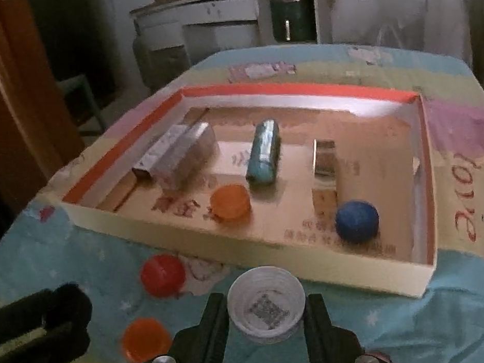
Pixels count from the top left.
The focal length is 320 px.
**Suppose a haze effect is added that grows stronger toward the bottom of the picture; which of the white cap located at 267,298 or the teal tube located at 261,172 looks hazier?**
the white cap

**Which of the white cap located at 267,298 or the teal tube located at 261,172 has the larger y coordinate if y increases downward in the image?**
the white cap

